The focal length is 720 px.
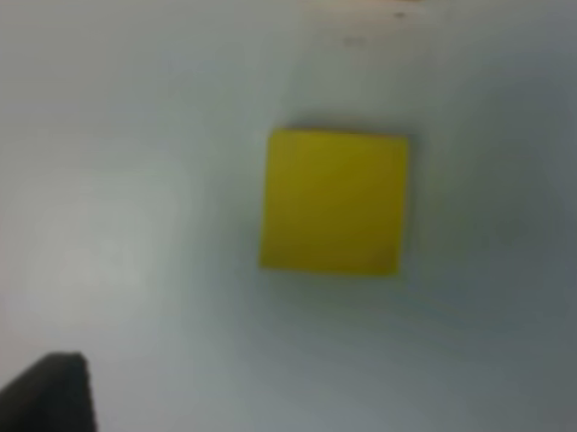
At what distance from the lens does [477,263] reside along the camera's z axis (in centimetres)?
23.6

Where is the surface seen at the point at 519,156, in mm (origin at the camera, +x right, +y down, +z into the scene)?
(75, -19, 235)

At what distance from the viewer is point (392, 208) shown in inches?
7.86

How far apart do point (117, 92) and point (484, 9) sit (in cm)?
12.1

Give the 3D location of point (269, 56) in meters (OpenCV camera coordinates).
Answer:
(-0.006, -0.052, 0.234)

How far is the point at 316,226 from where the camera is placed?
0.20 metres

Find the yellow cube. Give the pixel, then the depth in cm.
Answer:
(336,202), 19.9 cm

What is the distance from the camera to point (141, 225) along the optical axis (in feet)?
0.77

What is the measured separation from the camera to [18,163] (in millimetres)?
234

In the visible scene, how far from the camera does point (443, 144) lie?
0.23 metres

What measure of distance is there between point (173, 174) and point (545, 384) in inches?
5.44

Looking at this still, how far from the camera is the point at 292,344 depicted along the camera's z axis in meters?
0.24

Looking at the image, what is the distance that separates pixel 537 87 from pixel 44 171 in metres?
0.16

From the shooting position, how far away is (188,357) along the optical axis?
23.6cm

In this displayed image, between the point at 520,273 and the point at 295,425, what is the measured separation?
0.09 m
